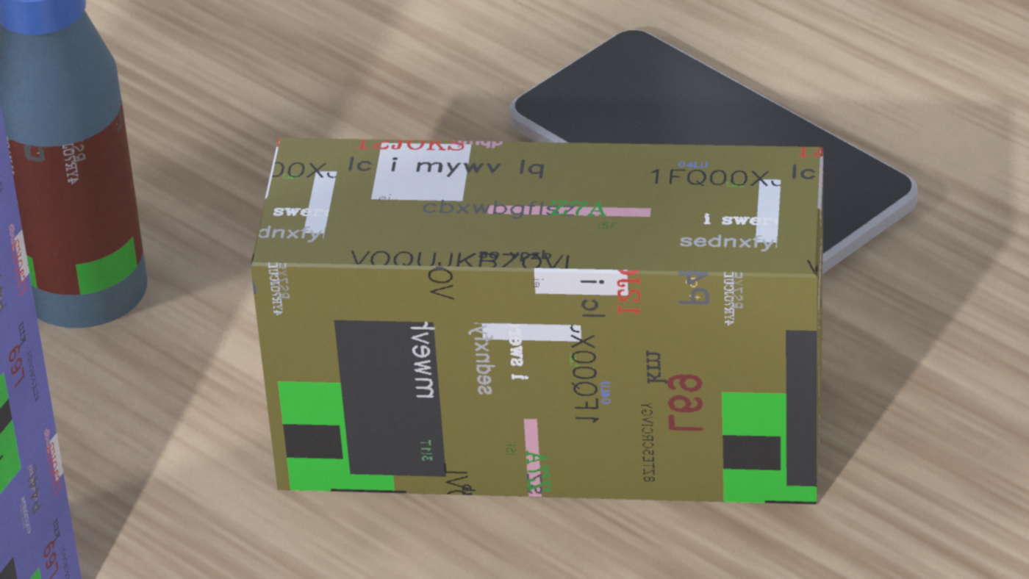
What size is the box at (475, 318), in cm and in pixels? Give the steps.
True span ≈ 17.7 cm
Endpoints: (256, 315), (821, 325)
Span in the image = √((821 − 256)² + (325 − 315)²) = 565 px
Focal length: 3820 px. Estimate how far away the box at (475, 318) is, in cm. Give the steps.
Depth = focal length × true span / span in the image = 3820 × 17.7 / 565 = 119.7 cm
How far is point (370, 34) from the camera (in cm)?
143.6
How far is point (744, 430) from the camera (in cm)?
121.1
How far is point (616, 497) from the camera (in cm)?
123.5
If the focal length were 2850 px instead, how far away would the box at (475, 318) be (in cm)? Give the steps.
Depth = focal length × true span / span in the image = 2850 × 17.7 / 565 = 89.3 cm
